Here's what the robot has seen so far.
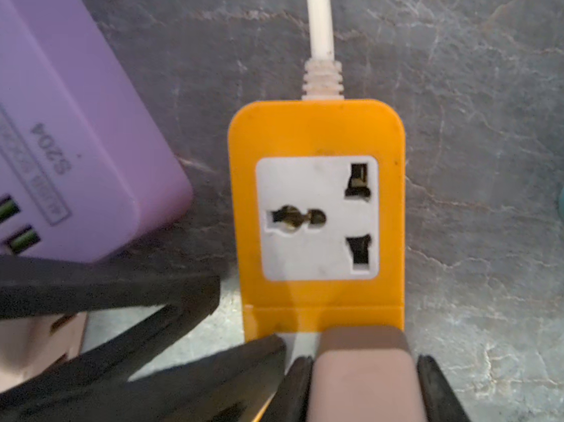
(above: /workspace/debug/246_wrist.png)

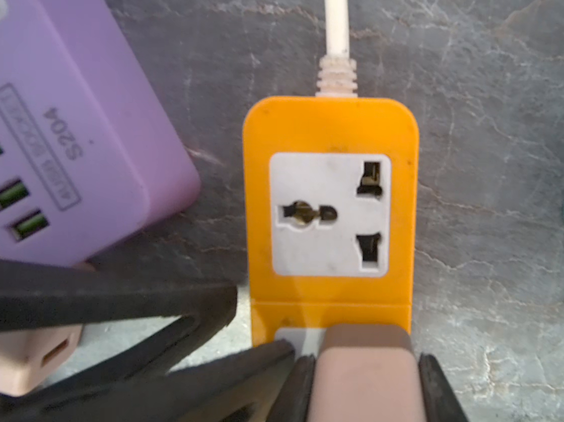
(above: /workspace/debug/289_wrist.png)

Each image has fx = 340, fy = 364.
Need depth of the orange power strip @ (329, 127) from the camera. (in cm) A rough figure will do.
9
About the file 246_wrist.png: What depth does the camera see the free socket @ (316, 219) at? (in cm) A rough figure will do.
10
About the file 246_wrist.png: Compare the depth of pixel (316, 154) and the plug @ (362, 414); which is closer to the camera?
plug @ (362, 414)
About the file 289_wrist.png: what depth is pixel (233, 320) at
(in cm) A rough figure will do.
15
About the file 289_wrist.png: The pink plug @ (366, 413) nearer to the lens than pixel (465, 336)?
yes
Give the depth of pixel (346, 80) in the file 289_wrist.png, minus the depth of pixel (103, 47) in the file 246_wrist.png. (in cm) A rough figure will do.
-3
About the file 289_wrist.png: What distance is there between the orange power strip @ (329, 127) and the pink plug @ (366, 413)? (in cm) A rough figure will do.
6
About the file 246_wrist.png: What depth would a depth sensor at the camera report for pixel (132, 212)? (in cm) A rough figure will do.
11
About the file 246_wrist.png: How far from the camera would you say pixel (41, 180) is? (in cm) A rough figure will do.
11
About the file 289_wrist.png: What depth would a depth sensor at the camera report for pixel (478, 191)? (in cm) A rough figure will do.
11
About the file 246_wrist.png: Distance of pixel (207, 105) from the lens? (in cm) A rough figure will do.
13
